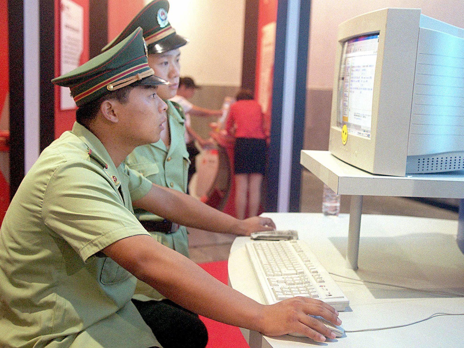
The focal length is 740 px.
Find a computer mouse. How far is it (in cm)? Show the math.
Position in the image: (327, 324)
Opposite edges: (288, 333), (342, 327)
Apparent span = √((342 − 288)² + (333 − 327)²) = 54 px
Physical span ≈ 12.1 cm
Depth = focal length × physical span ÷ apparent span = 740 × 12.1 ÷ 54 = 165.8 cm
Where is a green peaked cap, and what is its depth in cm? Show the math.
Position in the image: (111, 71)
Opposite edges: (55, 84), (147, 56)
Apparent span = √((147 − 55)² + (84 − 56)²) = 96 px
Physical span ≈ 23.3 cm
Depth = focal length × physical span ÷ apparent span = 740 × 23.3 ÷ 96 = 179.6 cm
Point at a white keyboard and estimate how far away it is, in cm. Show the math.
Position in the image: (293, 273)
Opposite edges: (247, 249), (349, 303)
Apparent span = √((349 − 247)² + (303 − 249)²) = 115 px
Physical span ≈ 29.4 cm
Depth = focal length × physical span ÷ apparent span = 740 × 29.4 ÷ 115 = 189.2 cm
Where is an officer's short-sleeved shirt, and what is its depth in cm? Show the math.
Position in the image: (164, 177)
Opposite edges: (157, 298), (168, 101)
Apparent span = √((168 − 157)² + (298 − 101)²) = 197 px
Physical span ≈ 61.9 cm
Depth = focal length × physical span ÷ apparent span = 740 × 61.9 ÷ 197 = 232.5 cm
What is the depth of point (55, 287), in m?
1.690
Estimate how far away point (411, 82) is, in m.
1.834
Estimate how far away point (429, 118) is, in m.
1.862
